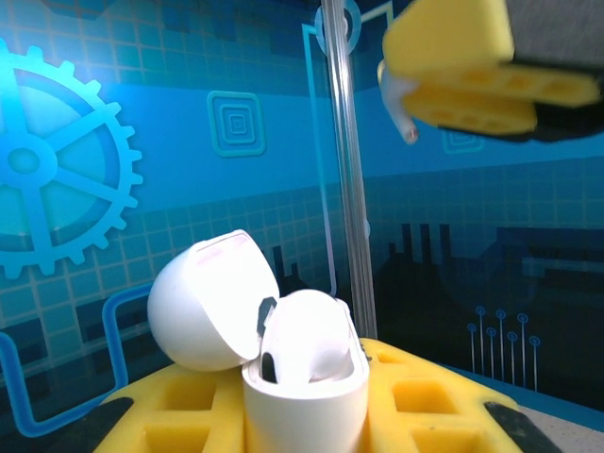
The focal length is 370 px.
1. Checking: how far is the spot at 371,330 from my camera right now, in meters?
0.890
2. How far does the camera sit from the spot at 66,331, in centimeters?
48.6
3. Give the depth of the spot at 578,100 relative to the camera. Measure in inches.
4.4
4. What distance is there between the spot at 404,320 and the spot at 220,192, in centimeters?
50.5
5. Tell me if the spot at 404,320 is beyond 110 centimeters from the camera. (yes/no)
No
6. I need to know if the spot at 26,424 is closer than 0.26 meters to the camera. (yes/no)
No
